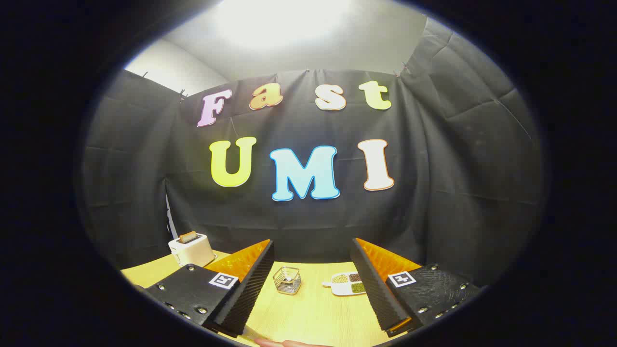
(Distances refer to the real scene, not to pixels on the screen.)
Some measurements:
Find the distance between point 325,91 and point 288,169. approximately 588 mm
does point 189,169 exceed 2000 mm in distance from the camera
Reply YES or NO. NO
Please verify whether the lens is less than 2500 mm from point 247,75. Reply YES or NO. YES
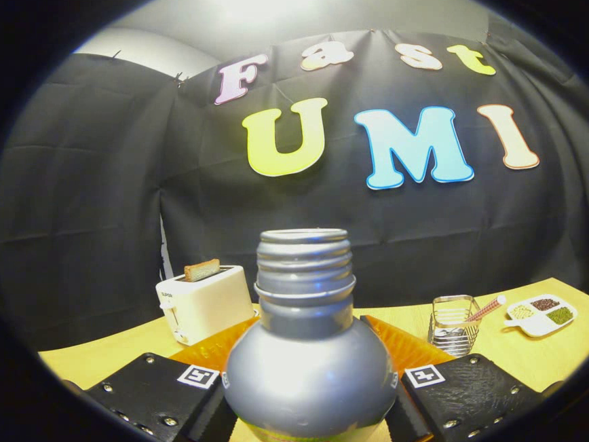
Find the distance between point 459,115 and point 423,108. approximately 124 mm
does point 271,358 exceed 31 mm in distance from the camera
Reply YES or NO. YES
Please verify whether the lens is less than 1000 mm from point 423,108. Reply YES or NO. YES
